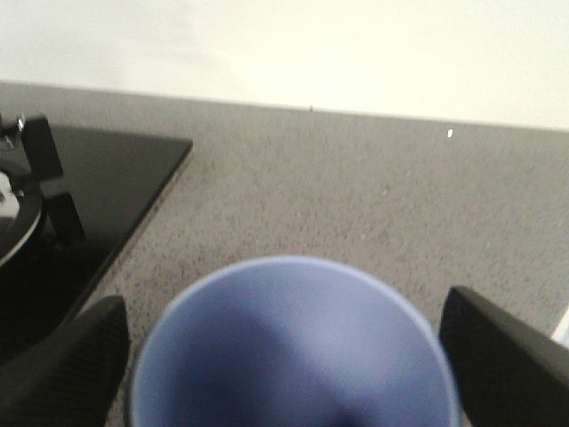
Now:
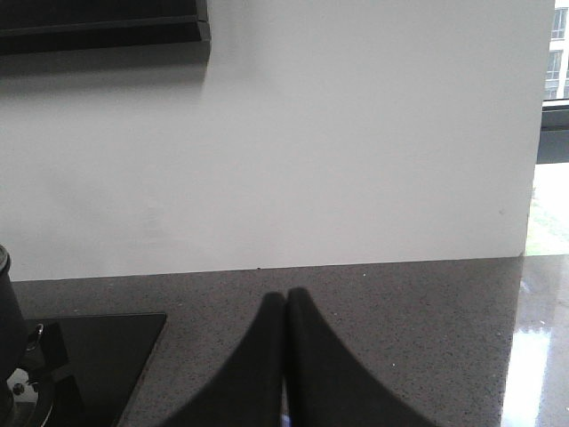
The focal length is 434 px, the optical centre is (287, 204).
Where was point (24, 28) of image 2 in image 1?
out of view
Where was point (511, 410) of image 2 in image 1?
out of view
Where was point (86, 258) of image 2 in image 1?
[100, 62]
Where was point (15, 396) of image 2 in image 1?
out of view
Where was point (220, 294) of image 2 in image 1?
[260, 130]
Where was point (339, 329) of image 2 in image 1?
[413, 192]
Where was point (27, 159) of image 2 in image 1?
out of view
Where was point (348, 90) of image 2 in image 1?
out of view
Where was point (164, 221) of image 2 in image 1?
[197, 23]
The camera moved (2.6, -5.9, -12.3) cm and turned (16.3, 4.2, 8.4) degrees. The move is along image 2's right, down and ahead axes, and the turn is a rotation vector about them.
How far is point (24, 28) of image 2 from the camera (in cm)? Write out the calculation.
In image 1: out of view, so can't triangulate
Depth: about 46.2 cm
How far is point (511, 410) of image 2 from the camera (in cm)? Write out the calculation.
In image 1: out of view, so can't triangulate
Depth: about 36.9 cm
